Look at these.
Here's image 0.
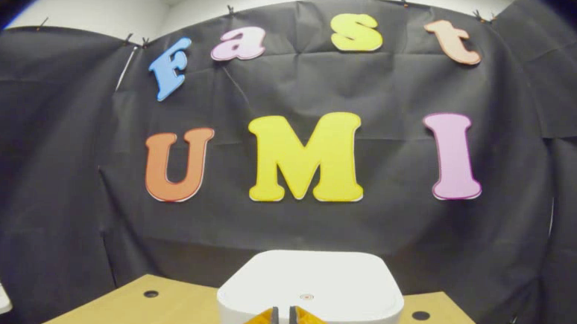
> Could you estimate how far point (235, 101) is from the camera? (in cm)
84.0 centimeters
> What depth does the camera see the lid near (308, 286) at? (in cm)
22.9 centimeters
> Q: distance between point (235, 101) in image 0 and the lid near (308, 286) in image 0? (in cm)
76.9 centimeters
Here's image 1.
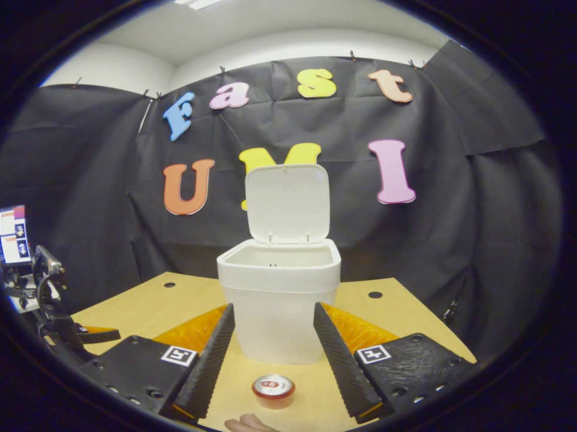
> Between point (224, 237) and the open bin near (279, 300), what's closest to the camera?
the open bin near (279, 300)
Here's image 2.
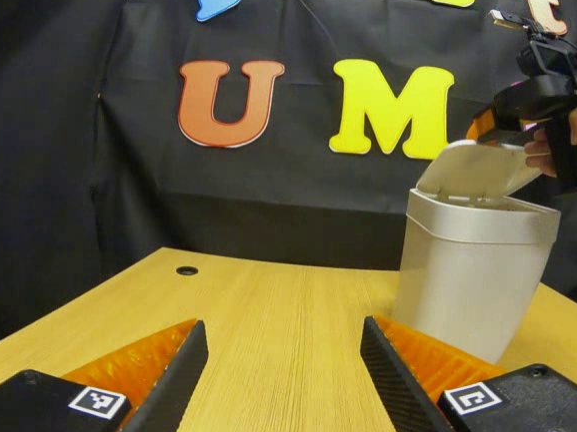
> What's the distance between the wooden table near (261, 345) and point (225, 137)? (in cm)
59.1 centimeters
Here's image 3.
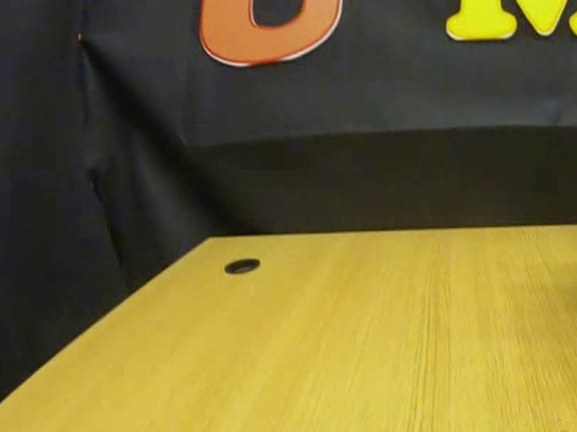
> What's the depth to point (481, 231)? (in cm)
62.1 centimeters
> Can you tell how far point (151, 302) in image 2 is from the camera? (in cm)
55.7 centimeters
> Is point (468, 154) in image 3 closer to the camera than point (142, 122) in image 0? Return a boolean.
true
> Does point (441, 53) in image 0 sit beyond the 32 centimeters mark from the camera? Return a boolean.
true
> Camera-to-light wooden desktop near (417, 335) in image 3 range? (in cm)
37.6 centimeters
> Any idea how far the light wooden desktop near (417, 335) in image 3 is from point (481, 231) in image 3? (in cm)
31.3 centimeters
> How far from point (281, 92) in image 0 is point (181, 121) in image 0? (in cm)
41.2 centimeters
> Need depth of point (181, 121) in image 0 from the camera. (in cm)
87.3 centimeters
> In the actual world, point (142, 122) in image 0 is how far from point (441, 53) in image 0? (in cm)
124.5 centimeters
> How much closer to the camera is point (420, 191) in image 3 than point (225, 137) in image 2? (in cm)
10.9 centimeters
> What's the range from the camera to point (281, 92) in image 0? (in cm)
79.7 centimeters
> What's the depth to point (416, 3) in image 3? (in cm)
65.1 centimeters
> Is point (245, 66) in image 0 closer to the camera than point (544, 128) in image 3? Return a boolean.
false
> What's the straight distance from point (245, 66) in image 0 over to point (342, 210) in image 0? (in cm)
71.4 centimeters
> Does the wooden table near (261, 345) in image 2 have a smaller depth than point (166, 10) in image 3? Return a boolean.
true
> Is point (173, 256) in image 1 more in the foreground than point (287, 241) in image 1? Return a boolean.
false
